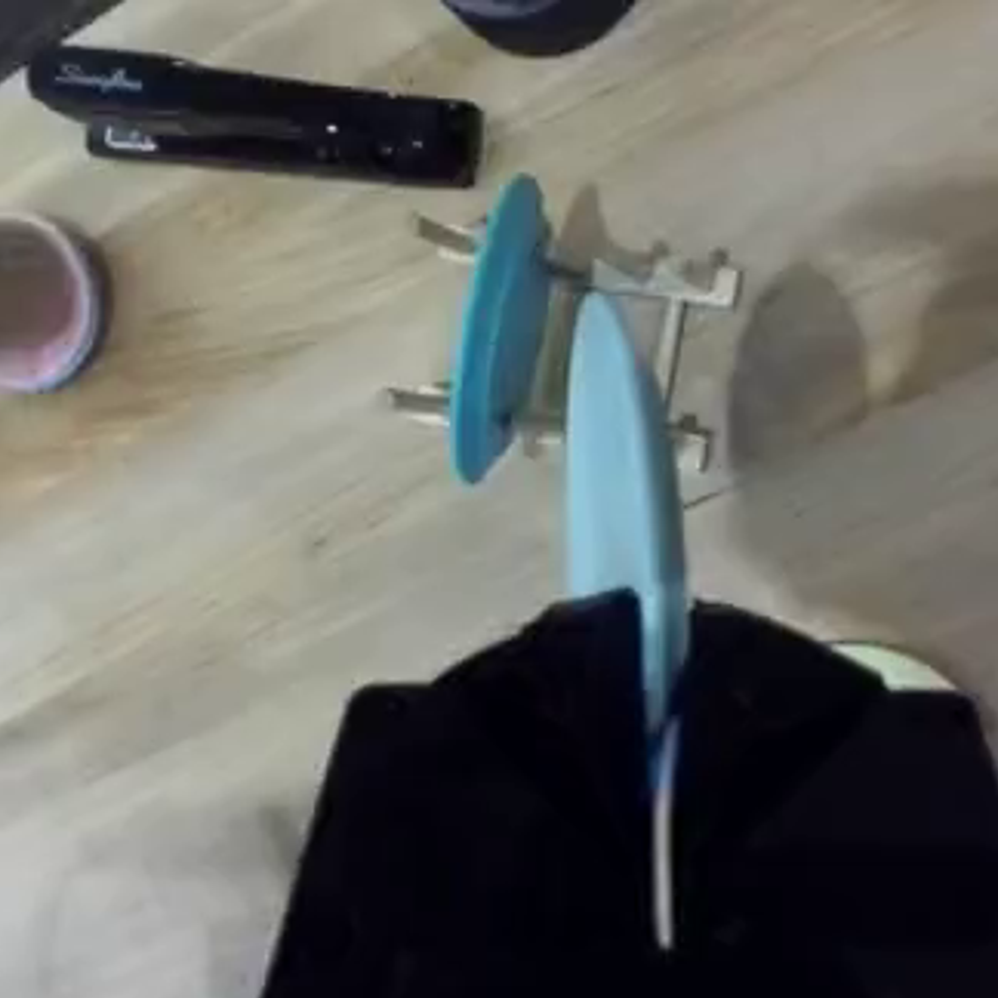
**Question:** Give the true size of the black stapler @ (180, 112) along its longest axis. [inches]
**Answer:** ~7.1 in.

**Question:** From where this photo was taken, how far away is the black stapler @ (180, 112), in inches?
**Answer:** ~17.7 in.

